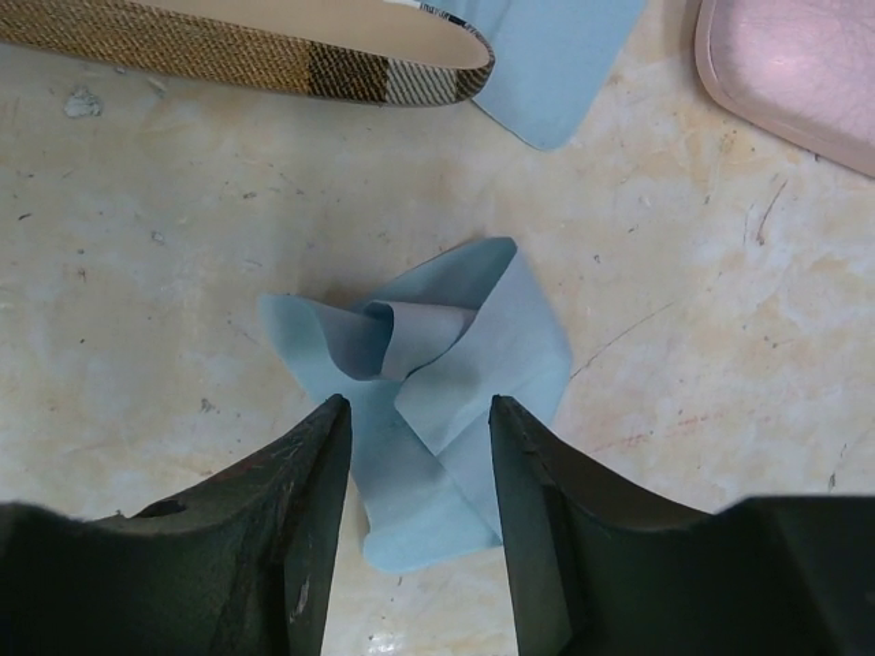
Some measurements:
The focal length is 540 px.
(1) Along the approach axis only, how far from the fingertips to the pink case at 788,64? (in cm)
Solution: 9.0 cm
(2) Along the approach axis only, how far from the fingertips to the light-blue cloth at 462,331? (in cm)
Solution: 1.5 cm
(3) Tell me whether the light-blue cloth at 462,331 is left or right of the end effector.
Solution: Right
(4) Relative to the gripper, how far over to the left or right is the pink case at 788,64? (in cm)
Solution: Right by 11.4 cm
